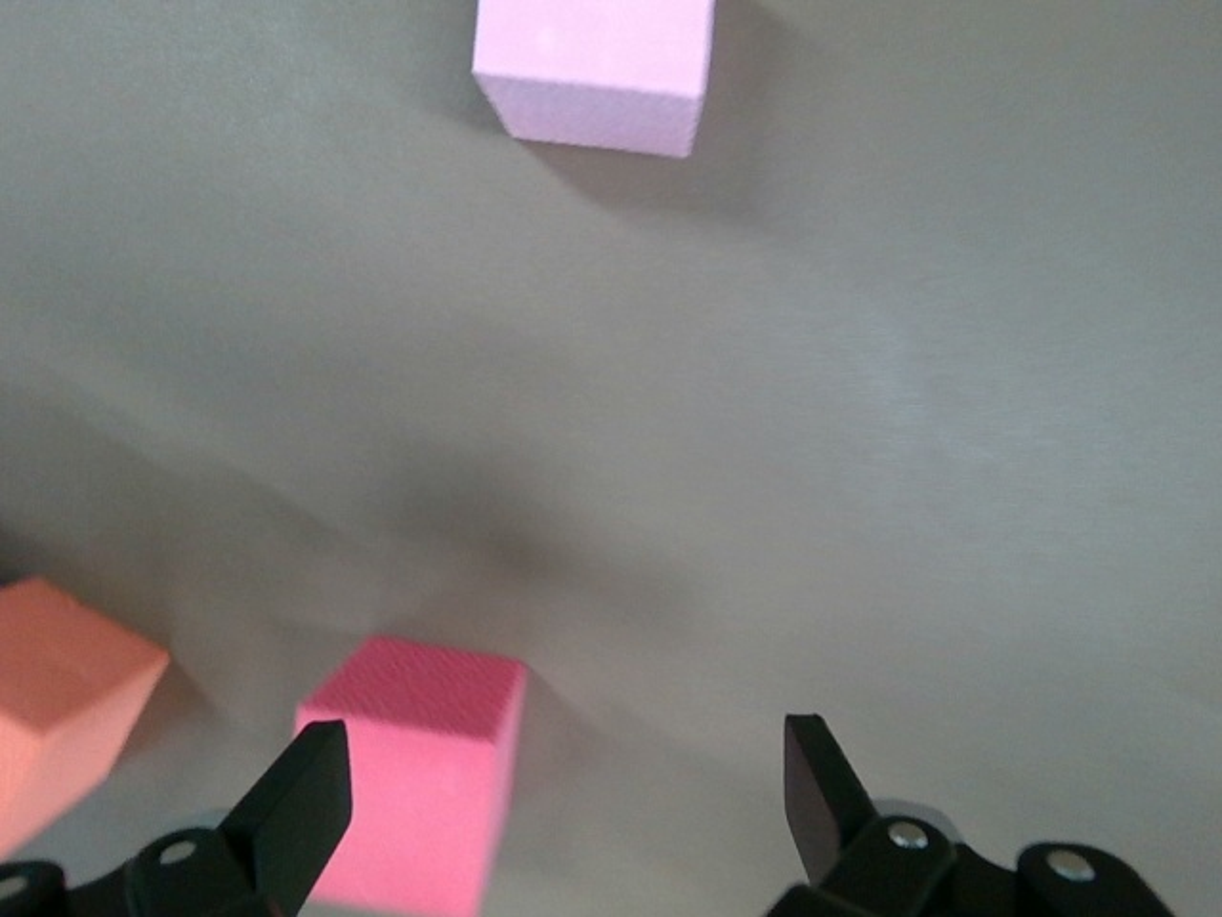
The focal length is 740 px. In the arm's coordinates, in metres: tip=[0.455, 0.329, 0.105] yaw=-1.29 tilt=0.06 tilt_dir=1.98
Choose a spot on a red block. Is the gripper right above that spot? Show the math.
Red block: at (411, 768)
Where the gripper would land: (599, 591)
Gap right in the image ≈ -0.050 m
Gap up in the image ≈ -0.034 m
Image right, in the arm's axes = (cos(yaw), sin(yaw)) = (cos(-1.29), sin(-1.29)) = (0.277, -0.961)
Image up, in the arm's axes = (-sin(yaw), cos(yaw)) = (0.961, 0.277)
Move = gap right * image right + gap up * image up = -0.050 * (0.277, -0.961) + (-0.034) * (0.961, 0.277) = (-0.047, 0.039) m
Goal = tip + move = (0.455, 0.329) + (-0.047, 0.039) = (0.408, 0.368) m
Distance to move = sqrt((-0.047)^2 + 0.039^2) = 0.061 m
Lined up (within 0.02 m)? 0.061 >= 0.02, so no
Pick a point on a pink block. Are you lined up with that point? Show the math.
Pink block: at (596, 67)
Where the gripper would land: (599, 591)
Gap right in the image ≈ 0.006 m
Gap up in the image ≈ 0.158 m
Image right, in the arm's axes = (cos(yaw), sin(yaw)) = (cos(-1.29), sin(-1.29)) = (0.277, -0.961)
Image up, in the arm's axes = (-sin(yaw), cos(yaw)) = (0.961, 0.277)
Move = gap right * image right + gap up * image up = 0.006 * (0.277, -0.961) + 0.158 * (0.961, 0.277) = (0.153, 0.038) m
Goal = tip + move = (0.455, 0.329) + (0.153, 0.038) = (0.608, 0.367) m
Distance to move = sqrt(0.153^2 + 0.038^2) = 0.158 m
Lined up (within 0.02 m)? 0.158 >= 0.02, so no
